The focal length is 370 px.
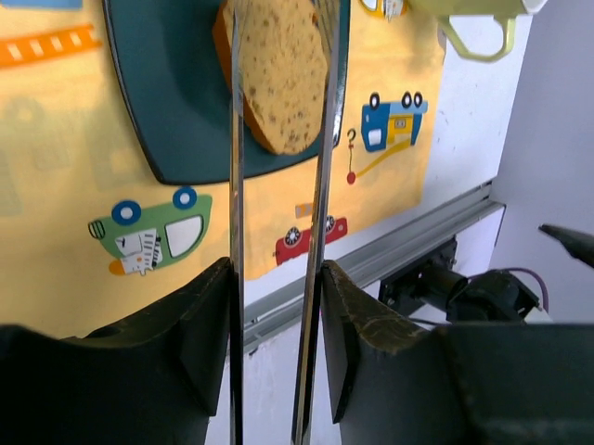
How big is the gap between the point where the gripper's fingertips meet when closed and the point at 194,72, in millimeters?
143

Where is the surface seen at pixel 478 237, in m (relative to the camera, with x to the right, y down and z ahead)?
(0.357, 0.022, 0.687)

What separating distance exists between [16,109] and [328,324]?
0.633ft

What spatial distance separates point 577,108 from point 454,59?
305 millimetres

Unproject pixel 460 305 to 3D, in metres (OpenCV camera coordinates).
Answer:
(0.228, 0.106, 0.484)

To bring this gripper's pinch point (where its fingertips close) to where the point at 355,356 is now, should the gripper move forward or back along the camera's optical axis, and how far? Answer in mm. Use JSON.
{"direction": "back", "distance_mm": 70}

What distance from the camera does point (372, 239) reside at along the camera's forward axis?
456 millimetres

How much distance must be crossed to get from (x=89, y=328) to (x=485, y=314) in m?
0.44

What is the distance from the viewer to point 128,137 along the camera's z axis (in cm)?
22.9

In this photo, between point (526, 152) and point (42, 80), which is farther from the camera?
point (526, 152)

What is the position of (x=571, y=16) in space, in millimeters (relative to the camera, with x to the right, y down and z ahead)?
(434, -324, 558)

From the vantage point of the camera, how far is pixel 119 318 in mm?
267

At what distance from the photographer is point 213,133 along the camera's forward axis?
0.24m

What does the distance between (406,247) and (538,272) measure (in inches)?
14.87

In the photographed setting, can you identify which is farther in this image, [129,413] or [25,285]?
[25,285]

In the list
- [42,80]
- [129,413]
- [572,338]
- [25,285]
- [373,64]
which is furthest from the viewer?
[373,64]

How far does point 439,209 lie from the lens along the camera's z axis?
55.1 cm

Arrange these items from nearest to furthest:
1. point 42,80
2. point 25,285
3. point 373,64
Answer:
1. point 42,80
2. point 25,285
3. point 373,64

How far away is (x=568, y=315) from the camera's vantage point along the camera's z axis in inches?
27.44

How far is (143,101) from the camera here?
0.21 metres

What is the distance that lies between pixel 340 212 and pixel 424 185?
6.72 inches

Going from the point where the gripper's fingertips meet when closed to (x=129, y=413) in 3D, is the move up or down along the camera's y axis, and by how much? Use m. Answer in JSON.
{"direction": "down", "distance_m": 0.017}

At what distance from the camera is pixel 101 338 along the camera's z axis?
6.9 centimetres

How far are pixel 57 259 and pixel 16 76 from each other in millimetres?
106

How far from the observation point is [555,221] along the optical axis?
2.172ft

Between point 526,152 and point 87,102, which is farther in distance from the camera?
point 526,152

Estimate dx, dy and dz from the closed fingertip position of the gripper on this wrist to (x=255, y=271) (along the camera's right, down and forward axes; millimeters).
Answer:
(-27, 25, 192)
